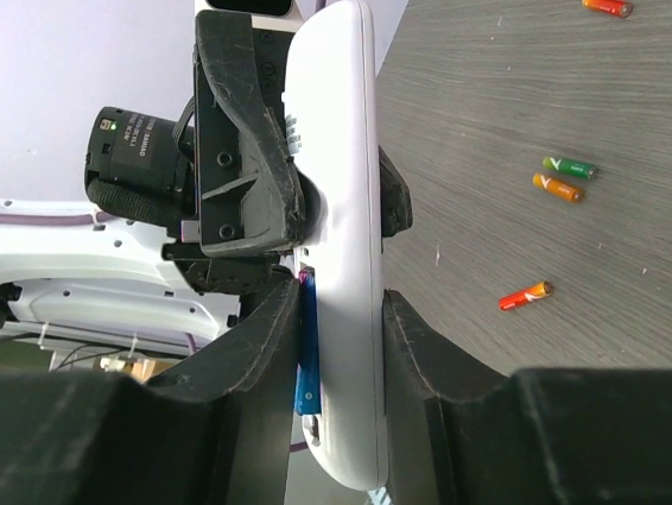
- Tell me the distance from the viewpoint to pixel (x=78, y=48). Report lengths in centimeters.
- About 59.8 cm.
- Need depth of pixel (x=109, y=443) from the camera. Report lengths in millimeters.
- It's 35 mm away.
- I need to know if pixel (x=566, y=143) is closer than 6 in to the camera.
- No.
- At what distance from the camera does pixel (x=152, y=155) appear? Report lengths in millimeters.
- Roughly 262 mm from the viewpoint.
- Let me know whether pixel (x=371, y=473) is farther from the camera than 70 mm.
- Yes.
